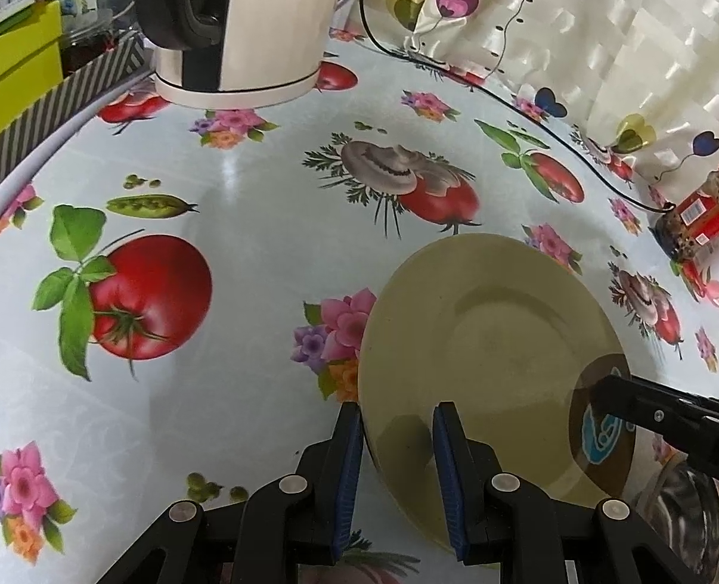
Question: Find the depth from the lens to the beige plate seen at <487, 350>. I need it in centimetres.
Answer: 15cm.

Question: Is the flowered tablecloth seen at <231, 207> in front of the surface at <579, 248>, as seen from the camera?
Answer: Yes.

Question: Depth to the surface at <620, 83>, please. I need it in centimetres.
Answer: 30cm.

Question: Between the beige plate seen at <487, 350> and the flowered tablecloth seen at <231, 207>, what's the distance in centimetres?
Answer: 15cm.

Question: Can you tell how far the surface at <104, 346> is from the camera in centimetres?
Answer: 14cm.

